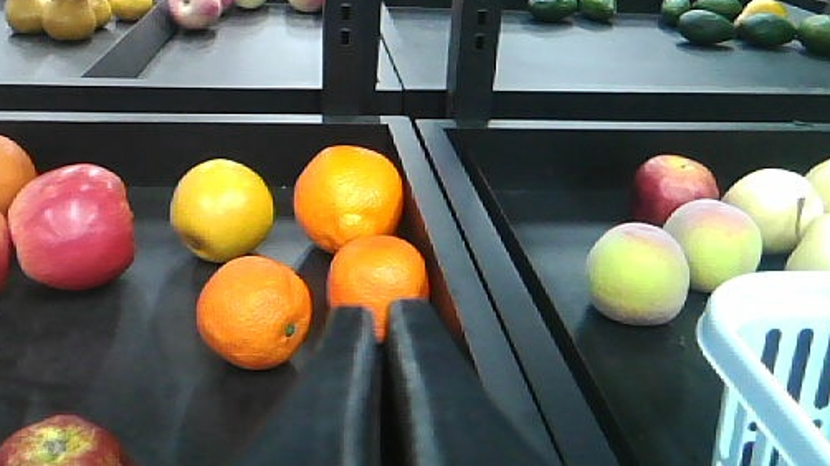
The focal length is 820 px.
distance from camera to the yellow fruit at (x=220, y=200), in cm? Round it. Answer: About 64 centimetres
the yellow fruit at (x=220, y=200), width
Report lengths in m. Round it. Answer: About 0.08 metres
